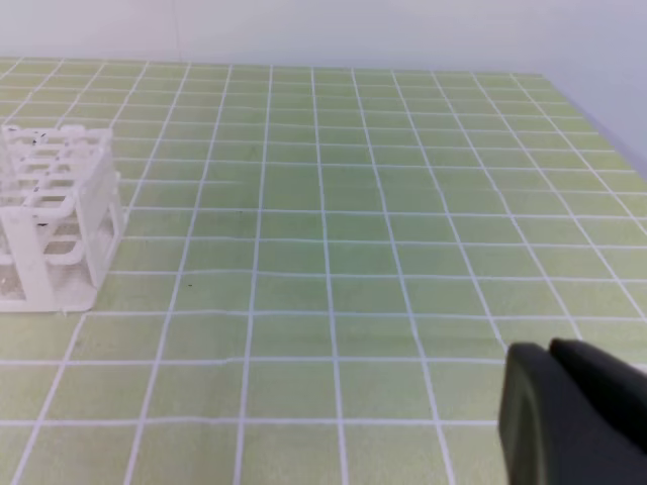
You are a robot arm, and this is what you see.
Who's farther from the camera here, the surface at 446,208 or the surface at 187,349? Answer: In terms of distance to the camera, between the surface at 446,208 and the surface at 187,349 the larger belongs to the surface at 446,208.
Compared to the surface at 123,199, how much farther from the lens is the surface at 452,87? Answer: The surface at 452,87 sits deeper in the scene than the surface at 123,199, by 9.9 inches.
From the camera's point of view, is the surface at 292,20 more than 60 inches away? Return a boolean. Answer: false
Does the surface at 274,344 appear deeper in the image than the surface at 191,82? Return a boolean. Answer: false
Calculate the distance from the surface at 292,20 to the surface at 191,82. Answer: The estimated distance from the surface at 191,82 to the surface at 292,20 is 5.6 inches.
